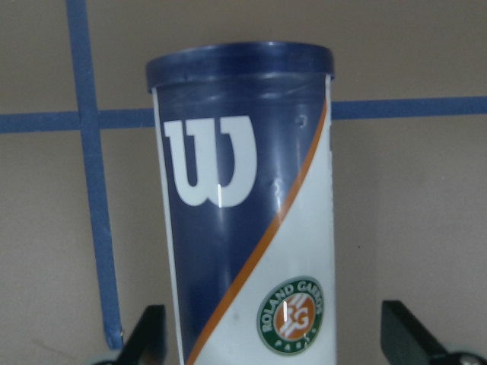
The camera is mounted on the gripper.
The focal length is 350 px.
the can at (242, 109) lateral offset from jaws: 0.013 m left
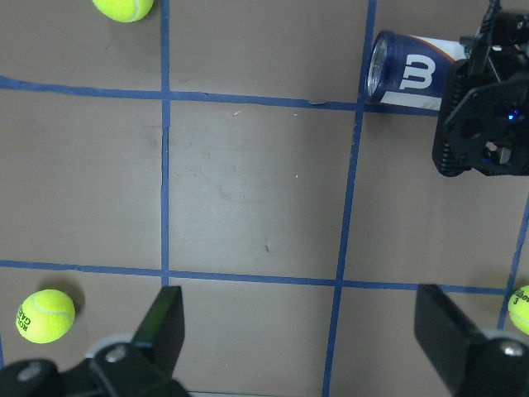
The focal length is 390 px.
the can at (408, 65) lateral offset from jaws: 0.122 m right
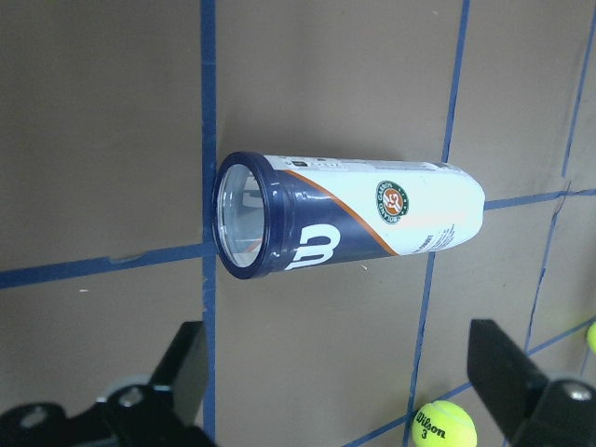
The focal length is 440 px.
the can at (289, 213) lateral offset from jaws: 0.023 m left
